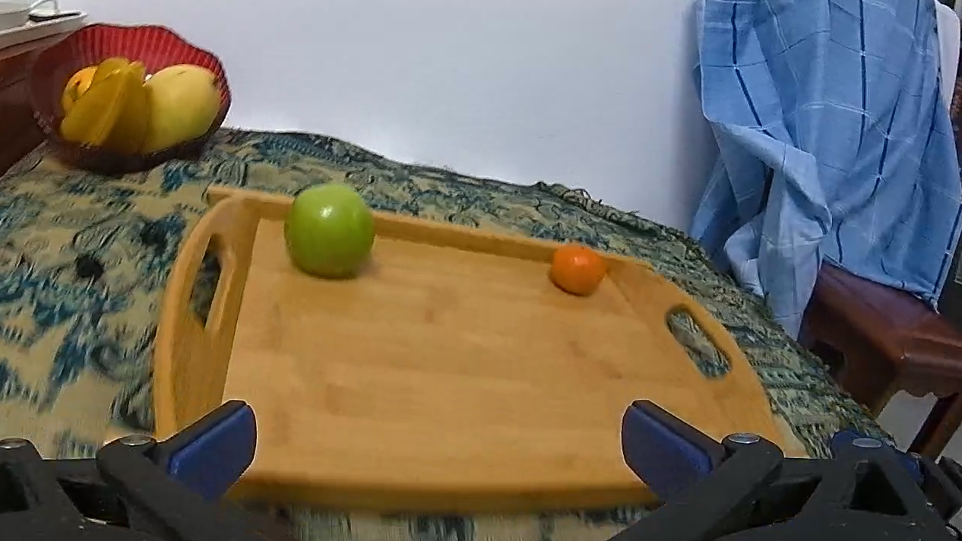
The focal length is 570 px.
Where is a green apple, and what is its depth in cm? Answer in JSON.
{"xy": [329, 225], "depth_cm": 34.6}
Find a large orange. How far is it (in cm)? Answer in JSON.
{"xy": [578, 270], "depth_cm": 42.9}
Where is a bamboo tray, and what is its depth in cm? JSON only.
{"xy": [443, 379], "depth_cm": 30.9}
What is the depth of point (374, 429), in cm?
26.3
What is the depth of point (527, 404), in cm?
31.0
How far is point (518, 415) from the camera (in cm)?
29.9
